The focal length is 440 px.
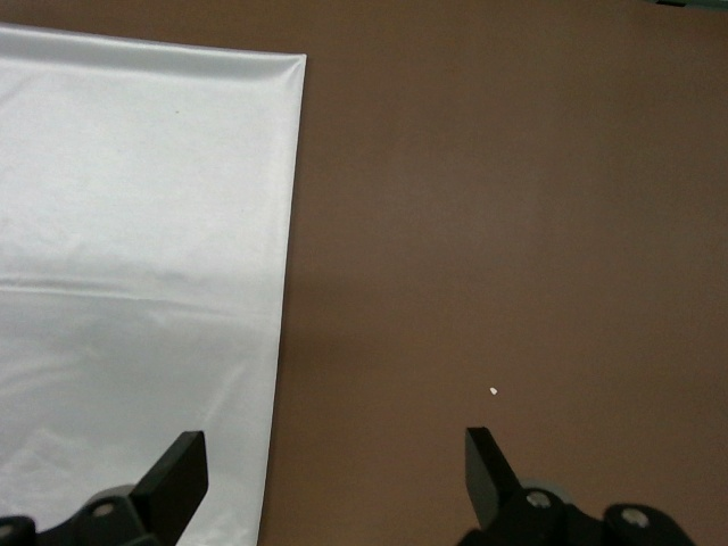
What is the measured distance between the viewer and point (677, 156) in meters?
0.570

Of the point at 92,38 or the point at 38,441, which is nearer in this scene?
the point at 92,38

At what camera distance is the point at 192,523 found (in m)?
0.600

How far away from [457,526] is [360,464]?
16.2 cm

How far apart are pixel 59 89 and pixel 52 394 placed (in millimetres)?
400

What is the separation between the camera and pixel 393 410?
59.2 centimetres

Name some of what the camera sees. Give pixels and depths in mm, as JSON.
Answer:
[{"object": "brown tabletop", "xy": [512, 228], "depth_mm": 576}]

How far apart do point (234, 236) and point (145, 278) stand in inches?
5.19

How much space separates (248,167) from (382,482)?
18.05 inches

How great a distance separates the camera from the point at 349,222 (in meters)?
0.574

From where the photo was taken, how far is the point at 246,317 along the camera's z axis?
1.905 feet

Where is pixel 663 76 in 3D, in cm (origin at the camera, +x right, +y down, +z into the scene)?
(38.4, -25.6, 56.3)

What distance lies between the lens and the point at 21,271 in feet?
1.882

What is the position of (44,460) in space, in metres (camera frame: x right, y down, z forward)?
(-0.438, 0.252, 0.593)

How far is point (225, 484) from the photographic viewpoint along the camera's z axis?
1.957 feet

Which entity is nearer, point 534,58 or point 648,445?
point 534,58

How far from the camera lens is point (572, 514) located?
102mm
